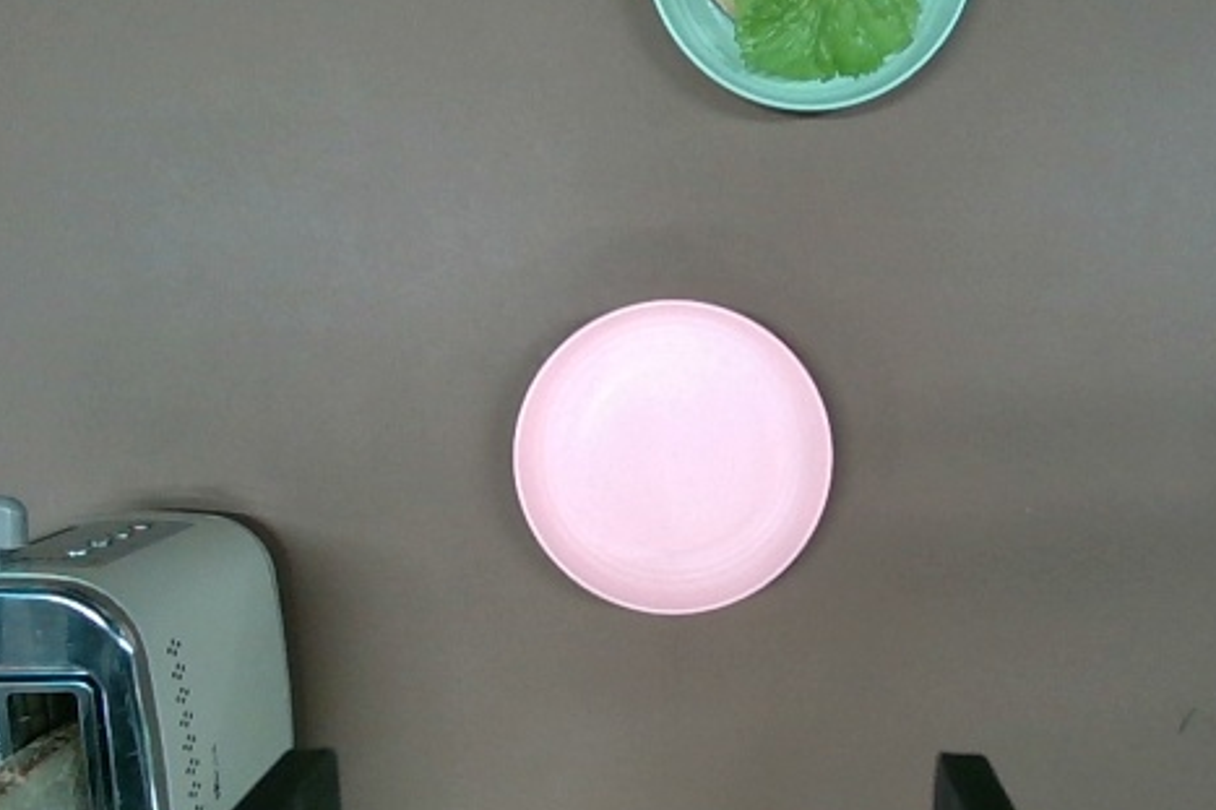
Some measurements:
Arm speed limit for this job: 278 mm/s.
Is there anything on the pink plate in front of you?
No, the pink plate is empty.
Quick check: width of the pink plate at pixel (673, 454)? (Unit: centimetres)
20.1 cm
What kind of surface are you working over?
I'm working over a plain, flat, grey-brown surface.
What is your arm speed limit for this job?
278 mm/s
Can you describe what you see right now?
I see an empty pink plate in the middle, part of a teal dish with a green lettuce leaf at the top, and part of a toaster with bread in its slot at the lower left.
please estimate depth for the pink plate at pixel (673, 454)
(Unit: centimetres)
65.2 cm
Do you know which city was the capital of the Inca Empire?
Cusco was the capital of the Inca Empire.
